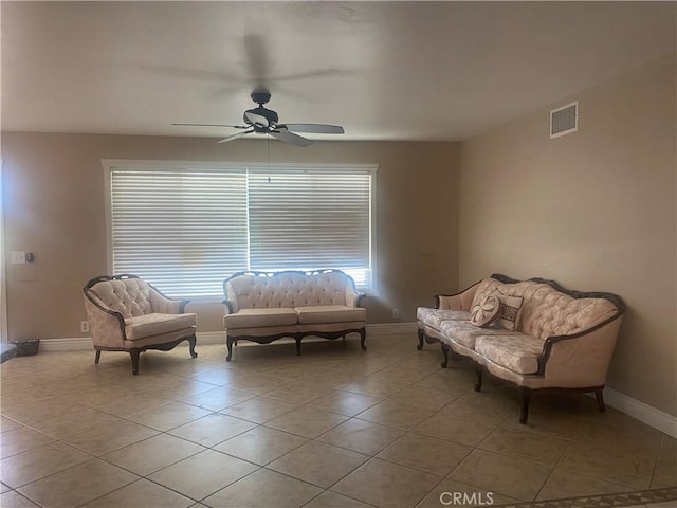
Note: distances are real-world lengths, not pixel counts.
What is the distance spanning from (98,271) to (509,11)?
553 cm

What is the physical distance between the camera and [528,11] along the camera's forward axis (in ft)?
8.78

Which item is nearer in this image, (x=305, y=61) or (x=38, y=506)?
(x=38, y=506)

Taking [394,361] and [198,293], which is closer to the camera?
[394,361]

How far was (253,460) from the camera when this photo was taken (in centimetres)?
298

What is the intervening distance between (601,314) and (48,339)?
245 inches

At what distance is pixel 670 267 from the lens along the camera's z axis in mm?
3371

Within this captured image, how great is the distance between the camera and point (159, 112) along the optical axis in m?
4.89

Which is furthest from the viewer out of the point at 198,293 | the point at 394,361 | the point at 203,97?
the point at 198,293

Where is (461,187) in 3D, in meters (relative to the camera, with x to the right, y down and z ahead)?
(1.79, -0.96, 6.76)

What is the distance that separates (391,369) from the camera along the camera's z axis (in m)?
4.99

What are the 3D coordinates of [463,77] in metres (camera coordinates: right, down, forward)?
(1.03, -1.45, 3.84)

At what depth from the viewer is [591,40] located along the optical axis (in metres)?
3.13

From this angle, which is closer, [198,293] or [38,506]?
[38,506]

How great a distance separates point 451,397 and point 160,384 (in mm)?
2786

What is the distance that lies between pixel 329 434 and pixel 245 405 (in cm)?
94

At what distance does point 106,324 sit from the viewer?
5113 mm

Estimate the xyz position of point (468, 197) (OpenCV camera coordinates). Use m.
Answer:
(1.83, -0.80, 6.57)

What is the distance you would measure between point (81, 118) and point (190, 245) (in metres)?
2.00

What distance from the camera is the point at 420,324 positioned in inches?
226

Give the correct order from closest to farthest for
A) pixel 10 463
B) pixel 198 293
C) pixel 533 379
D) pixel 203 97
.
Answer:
pixel 10 463 → pixel 533 379 → pixel 203 97 → pixel 198 293

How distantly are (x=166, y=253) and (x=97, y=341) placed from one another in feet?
4.88

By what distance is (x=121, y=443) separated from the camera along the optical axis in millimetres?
3240
